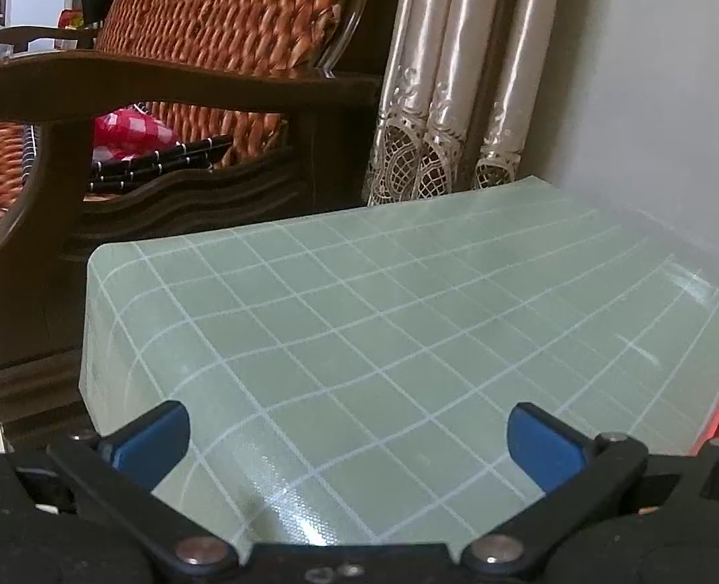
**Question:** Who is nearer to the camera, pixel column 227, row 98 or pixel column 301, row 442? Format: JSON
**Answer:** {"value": "pixel column 301, row 442"}

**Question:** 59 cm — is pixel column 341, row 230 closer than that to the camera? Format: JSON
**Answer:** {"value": true}

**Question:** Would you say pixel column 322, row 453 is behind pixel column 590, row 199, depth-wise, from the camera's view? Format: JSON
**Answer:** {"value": false}

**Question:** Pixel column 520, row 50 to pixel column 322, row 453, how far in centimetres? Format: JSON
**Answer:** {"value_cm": 53.3}

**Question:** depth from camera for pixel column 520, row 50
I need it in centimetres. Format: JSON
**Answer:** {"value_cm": 52.9}

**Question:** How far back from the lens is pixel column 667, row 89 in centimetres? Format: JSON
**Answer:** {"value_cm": 47.8}

